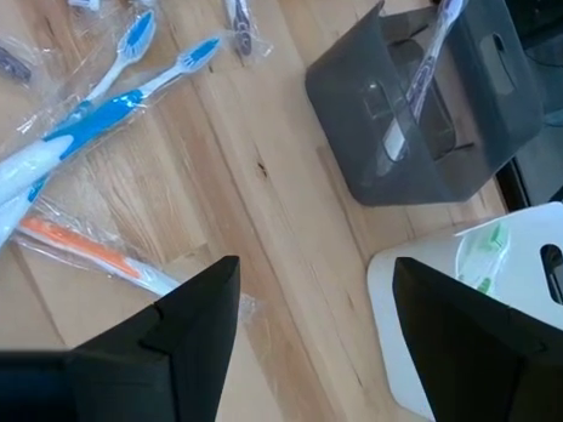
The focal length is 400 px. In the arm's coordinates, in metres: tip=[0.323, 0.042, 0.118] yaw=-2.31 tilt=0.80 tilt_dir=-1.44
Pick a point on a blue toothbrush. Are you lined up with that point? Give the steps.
Blue toothbrush: at (9, 178)
Where the gripper would land if lowered vertically: (166, 283)
Error right in the image ≈ -0.078 m
Error up in the image ≈ 0.043 m
Image right, in the arm's axes = (cos(yaw), sin(yaw)) = (cos(-2.31), sin(-2.31)) = (-0.674, -0.739)
Image up, in the arm's axes = (-sin(yaw), cos(yaw)) = (0.739, -0.674)
Move = error right × image right + error up × image up = -0.078 × (-0.674, -0.739) + 0.043 × (0.739, -0.674) = (0.084, 0.029) m
New position = tip + move = (0.323, 0.042) + (0.084, 0.029) = (0.407, 0.071) m
Length of the move = √(0.084² + 0.029²) = 0.089 m
Lined up (within 0.02 m)? 0.089 ≥ 0.02, so no
